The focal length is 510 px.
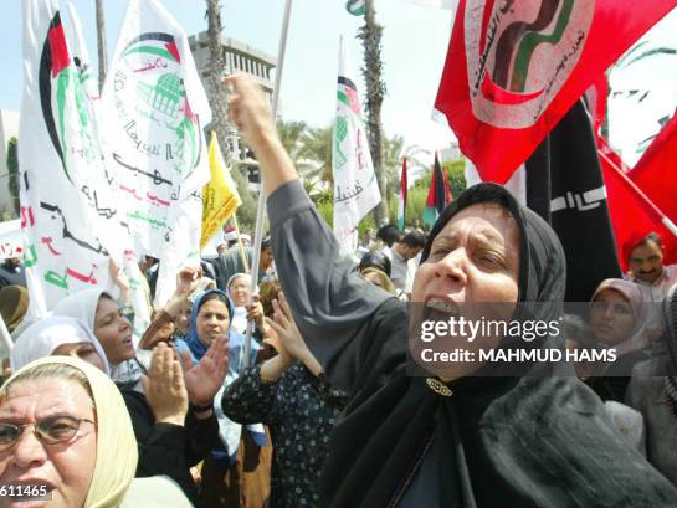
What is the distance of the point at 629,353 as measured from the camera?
2.00 metres

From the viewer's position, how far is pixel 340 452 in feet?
4.23

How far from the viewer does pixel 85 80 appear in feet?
11.7

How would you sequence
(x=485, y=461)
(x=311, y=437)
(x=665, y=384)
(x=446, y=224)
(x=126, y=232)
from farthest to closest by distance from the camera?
(x=126, y=232) > (x=311, y=437) > (x=665, y=384) > (x=446, y=224) > (x=485, y=461)

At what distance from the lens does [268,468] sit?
2.59 m

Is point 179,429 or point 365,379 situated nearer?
point 365,379

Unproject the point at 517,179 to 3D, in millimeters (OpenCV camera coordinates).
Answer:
(819, -341, 2339)

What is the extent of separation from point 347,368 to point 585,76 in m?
1.52

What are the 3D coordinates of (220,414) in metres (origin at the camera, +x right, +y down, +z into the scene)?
(-0.58, 0.79, 2.52)

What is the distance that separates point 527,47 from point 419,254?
14.2ft

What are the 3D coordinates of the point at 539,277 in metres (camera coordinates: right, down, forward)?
(0.47, 0.05, 1.19)

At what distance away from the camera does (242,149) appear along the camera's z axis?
149 ft

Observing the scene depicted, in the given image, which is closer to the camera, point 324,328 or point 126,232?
point 324,328

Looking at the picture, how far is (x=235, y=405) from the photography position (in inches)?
86.5

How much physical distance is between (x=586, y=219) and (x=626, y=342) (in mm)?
529

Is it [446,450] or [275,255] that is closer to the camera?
[446,450]

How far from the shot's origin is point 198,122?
4.27 m

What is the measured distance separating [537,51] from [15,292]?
150 inches

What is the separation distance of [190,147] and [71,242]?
4.92 ft

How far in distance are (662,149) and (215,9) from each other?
16.8 metres

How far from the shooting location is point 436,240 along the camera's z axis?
1283mm

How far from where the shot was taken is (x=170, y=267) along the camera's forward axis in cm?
396

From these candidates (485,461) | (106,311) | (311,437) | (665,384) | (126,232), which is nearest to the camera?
(485,461)
